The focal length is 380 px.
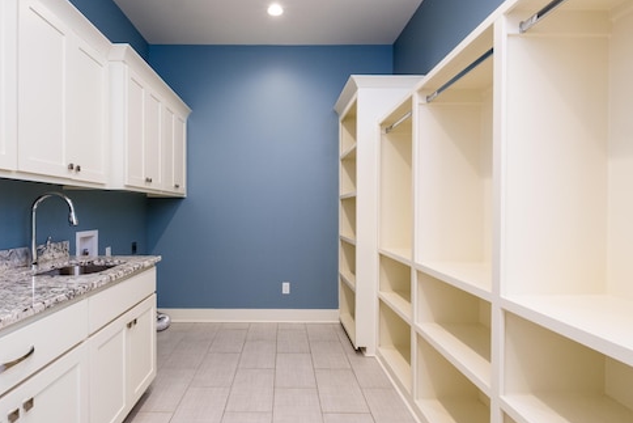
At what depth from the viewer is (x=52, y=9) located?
169 centimetres

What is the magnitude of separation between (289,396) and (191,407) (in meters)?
0.60

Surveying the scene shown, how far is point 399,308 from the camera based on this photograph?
100 inches

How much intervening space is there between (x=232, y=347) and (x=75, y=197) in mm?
1728

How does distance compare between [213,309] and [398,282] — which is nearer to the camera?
[398,282]

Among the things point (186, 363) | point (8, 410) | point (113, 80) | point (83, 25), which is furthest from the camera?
point (186, 363)

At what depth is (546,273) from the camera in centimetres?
138

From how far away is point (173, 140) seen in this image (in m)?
3.40

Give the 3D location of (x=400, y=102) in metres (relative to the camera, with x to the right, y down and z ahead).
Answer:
(0.52, -0.69, 2.48)

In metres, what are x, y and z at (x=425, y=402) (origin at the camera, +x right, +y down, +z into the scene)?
(0.59, 1.06, 2.18)

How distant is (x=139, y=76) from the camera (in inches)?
101

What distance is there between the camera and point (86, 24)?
1968 millimetres

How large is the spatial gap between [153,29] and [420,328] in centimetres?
352

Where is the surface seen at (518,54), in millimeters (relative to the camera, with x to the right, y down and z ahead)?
(680, -535, 1382)

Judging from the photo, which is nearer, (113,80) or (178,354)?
(113,80)

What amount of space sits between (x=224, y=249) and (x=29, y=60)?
2680 millimetres

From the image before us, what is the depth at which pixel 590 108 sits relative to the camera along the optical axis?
1.40 metres

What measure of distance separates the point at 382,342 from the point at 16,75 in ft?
9.45

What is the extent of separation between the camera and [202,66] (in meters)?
3.93

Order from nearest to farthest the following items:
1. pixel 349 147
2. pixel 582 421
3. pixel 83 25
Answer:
pixel 582 421 → pixel 83 25 → pixel 349 147

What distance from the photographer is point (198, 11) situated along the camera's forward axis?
10.7 feet

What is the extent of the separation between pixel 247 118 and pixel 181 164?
0.86 meters
